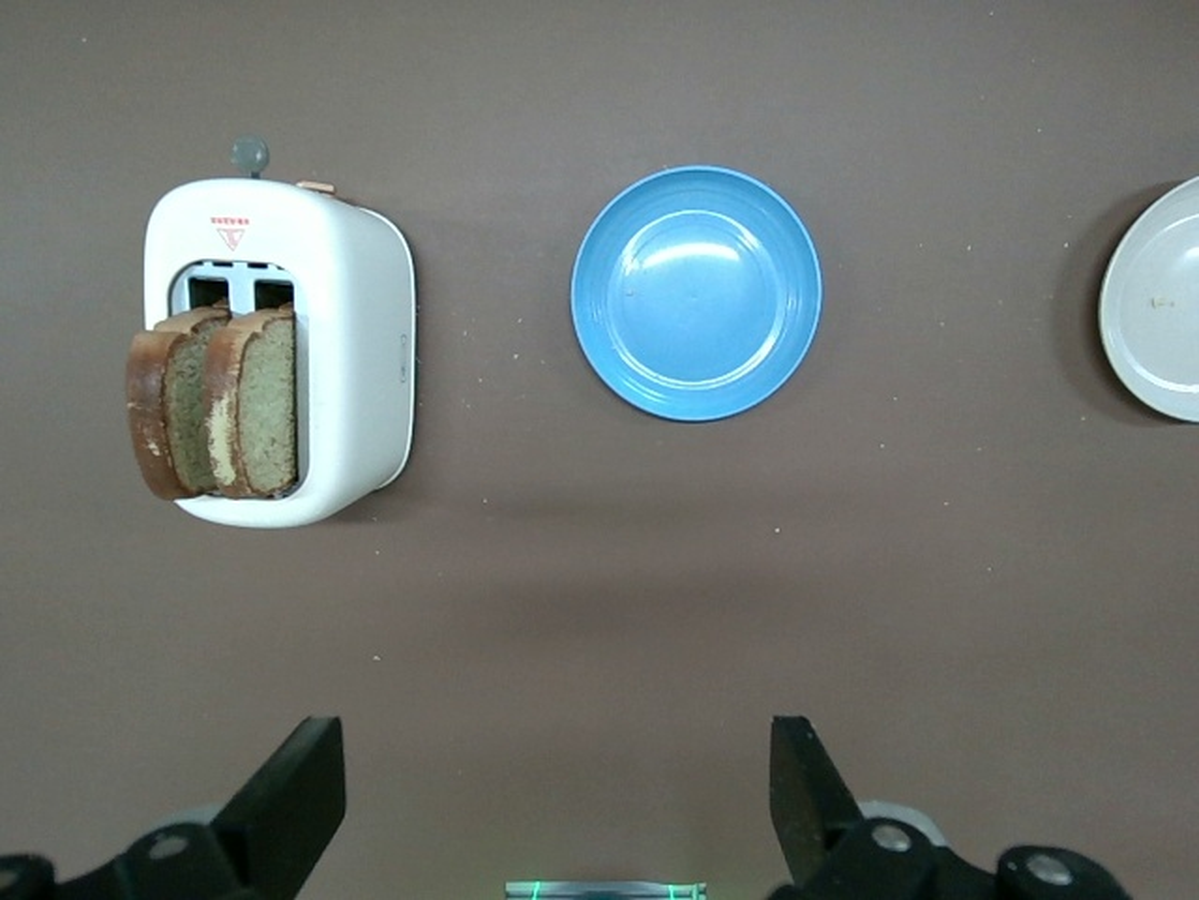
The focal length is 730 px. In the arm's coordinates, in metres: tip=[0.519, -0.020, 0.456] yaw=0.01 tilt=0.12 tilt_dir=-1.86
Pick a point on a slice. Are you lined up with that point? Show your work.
Slice: pixel (163, 370)
Where the gripper would land: (614, 418)
Gap right in the picture ≈ -0.237 m
Gap up in the picture ≈ 0.064 m
Picture right, in the arm's axes = (cos(yaw), sin(yaw)) = (cos(0.01), sin(0.01)) = (1.000, 0.010)
Picture up, in the arm's axes = (-sin(yaw), cos(yaw)) = (-0.010, 1.000)
Move = gap right · picture right + gap up · picture up = -0.237 · (1.000, 0.010) + 0.064 · (-0.010, 1.000) = (-0.238, 0.062) m
Goal = tip + move = (0.519, -0.020) + (-0.238, 0.062) = (0.281, 0.042) m
Distance to move = √((-0.238)² + 0.062²) = 0.246 m
Lined up (within 0.02 m)? 0.246 ≥ 0.02, so no
